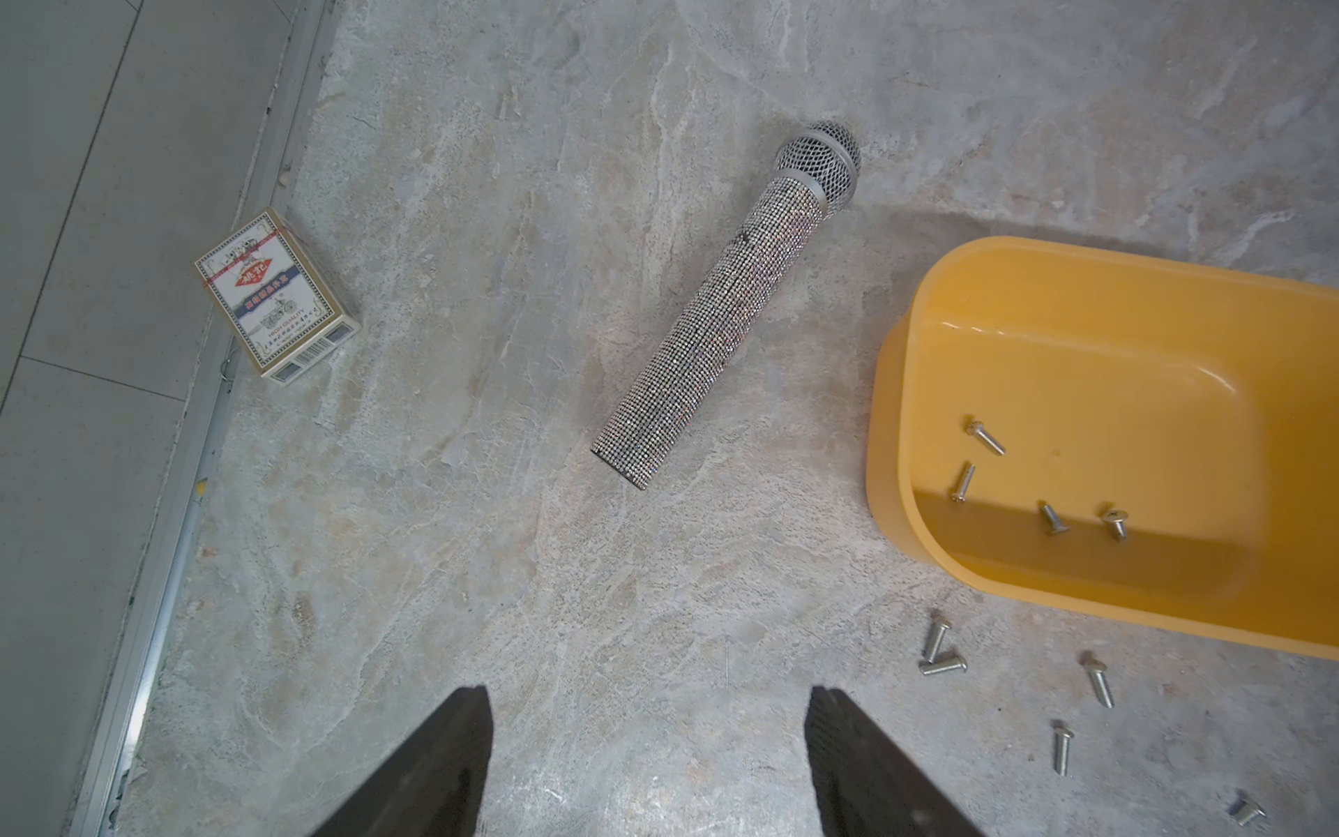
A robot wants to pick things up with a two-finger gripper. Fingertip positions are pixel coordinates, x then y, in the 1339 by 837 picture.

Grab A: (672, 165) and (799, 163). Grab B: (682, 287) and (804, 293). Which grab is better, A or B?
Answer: B

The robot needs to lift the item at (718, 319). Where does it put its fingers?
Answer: [[686, 287], [764, 345]]

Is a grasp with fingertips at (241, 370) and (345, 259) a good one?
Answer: Yes

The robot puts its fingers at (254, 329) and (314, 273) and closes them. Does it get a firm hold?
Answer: No

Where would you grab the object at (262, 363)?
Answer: [[229, 342], [338, 259]]

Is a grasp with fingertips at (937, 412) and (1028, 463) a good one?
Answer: No

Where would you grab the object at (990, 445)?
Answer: [[961, 458], [988, 409]]

